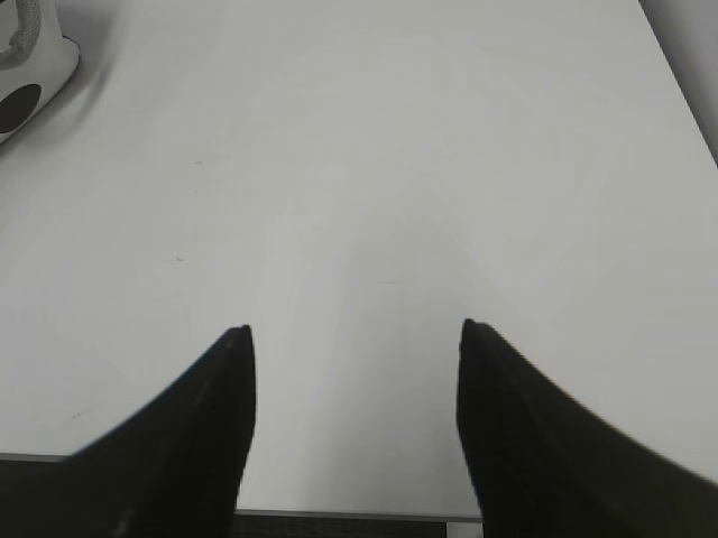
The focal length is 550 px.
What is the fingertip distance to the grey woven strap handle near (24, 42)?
415 millimeters

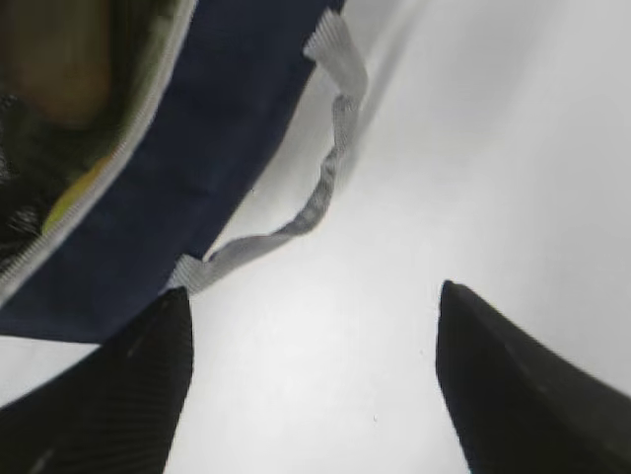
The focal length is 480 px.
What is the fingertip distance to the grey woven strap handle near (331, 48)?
123 millimeters

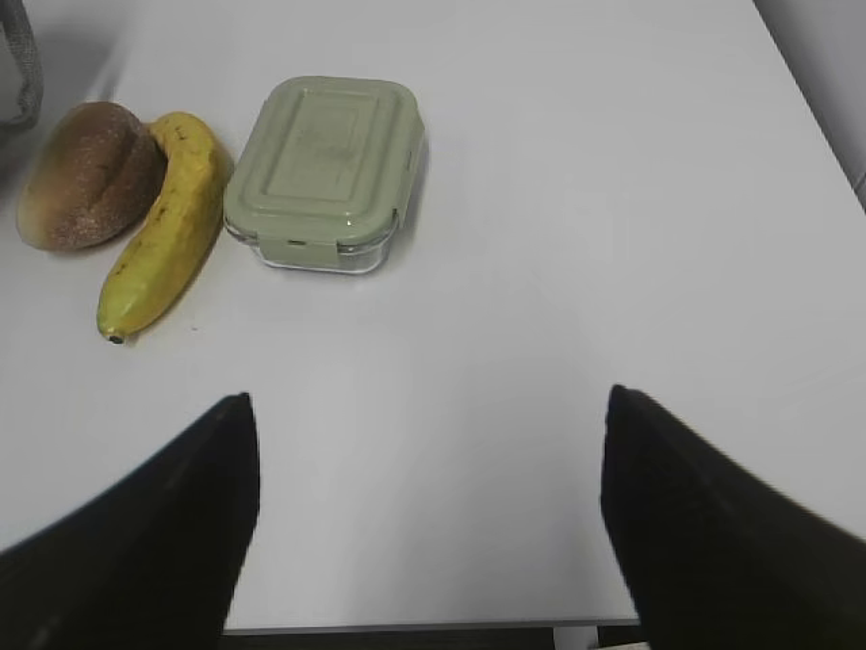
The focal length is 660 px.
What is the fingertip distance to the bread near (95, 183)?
372 millimeters

